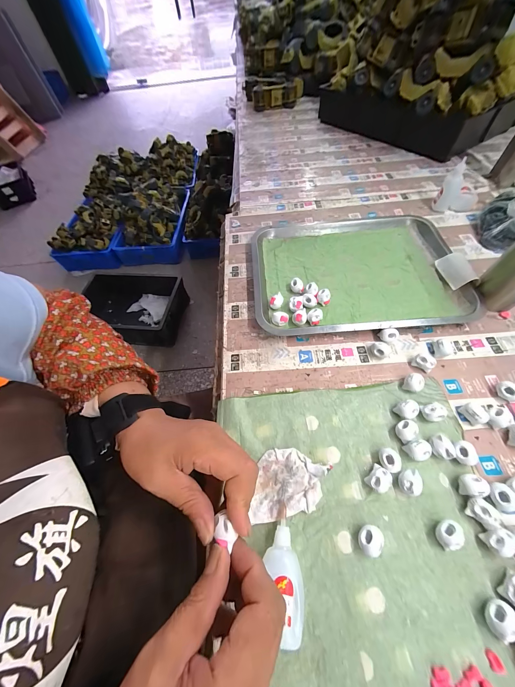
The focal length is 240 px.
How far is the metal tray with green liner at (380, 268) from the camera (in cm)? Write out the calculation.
Edge pixels: (254, 311), (478, 294)
True span ≈ 40.0 cm
Span in pixels = √((478 - 254)² + (311 - 294)²) = 225 px
Depth = focal length × true span / span in pixels = 240 × 40.0 / 225 = 42.7 cm
